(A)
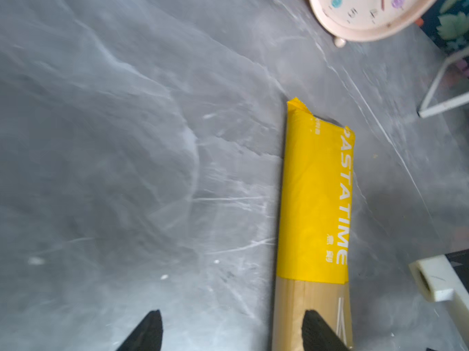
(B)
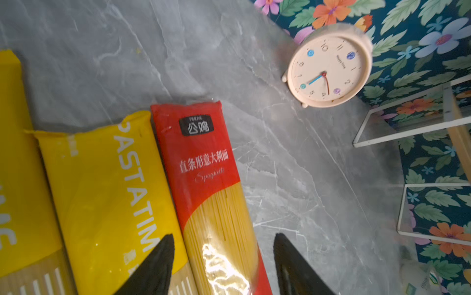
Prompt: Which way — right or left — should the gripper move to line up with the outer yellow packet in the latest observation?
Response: Left

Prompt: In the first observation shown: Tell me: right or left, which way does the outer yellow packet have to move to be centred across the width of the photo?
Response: Left

